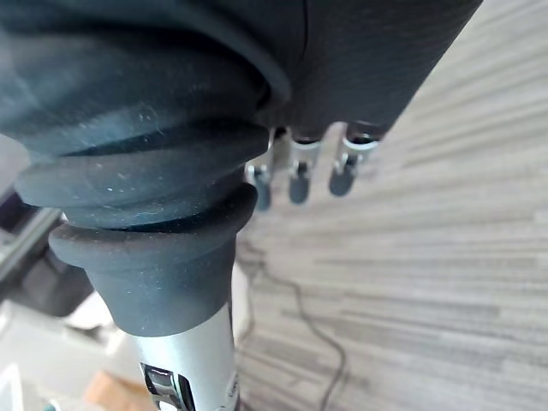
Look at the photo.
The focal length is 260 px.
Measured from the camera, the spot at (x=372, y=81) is 7.3 cm away.
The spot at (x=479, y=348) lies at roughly 46.0 cm from the camera.
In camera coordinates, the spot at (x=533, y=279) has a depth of 46.6 cm.
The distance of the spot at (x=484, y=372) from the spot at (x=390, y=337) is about 16.4 cm.
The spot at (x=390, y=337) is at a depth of 56.8 cm.
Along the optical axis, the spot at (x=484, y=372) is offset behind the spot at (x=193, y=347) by 36.2 cm.
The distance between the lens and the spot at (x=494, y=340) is 45.4 cm.
